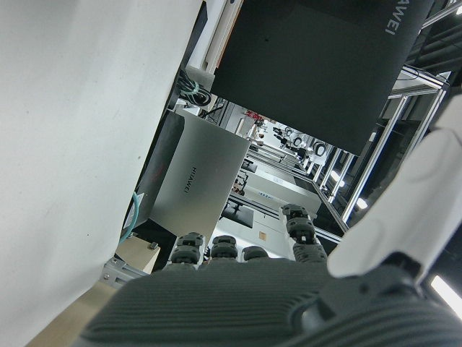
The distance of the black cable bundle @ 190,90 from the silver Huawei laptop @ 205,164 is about 247 mm.
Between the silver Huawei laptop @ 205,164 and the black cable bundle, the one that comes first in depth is the black cable bundle.
